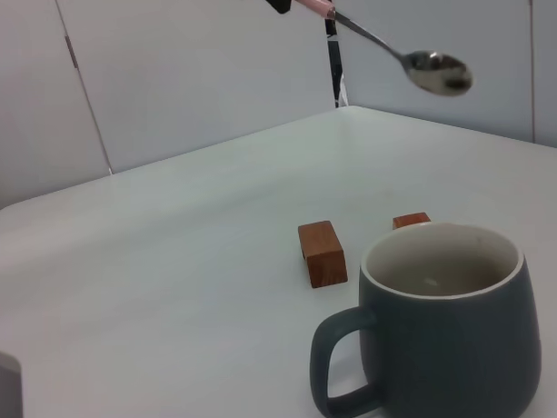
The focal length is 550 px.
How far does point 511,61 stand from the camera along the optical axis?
25.60 inches

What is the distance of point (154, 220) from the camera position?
638 mm

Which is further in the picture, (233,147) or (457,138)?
(233,147)

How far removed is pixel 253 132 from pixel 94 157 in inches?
10.15

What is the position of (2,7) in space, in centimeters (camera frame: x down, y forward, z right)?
(-25.5, 70.6, -35.0)

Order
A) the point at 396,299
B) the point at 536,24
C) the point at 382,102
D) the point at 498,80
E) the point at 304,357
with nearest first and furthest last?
1. the point at 396,299
2. the point at 304,357
3. the point at 536,24
4. the point at 498,80
5. the point at 382,102

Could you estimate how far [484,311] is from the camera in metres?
0.25

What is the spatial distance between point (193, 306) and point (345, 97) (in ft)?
2.15

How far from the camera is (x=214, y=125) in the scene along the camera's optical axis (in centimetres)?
88.6

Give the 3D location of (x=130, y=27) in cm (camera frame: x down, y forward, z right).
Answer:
(-25.5, 78.4, -20.8)

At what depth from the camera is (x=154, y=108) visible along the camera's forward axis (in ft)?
2.73

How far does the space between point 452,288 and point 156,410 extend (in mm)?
192

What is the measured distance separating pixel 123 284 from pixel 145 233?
112mm

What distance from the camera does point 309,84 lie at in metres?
0.94

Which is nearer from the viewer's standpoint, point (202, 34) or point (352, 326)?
point (352, 326)

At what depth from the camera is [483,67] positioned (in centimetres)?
69.0

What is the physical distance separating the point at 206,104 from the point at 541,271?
593mm

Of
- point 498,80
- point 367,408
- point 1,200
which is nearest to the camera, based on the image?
point 367,408

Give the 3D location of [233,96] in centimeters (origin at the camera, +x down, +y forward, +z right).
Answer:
(-18.0, 88.5, -7.1)

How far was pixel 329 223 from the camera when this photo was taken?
0.47m

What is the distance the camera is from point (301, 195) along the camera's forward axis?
627mm

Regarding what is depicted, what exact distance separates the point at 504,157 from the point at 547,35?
13.6 centimetres

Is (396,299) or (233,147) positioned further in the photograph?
(233,147)
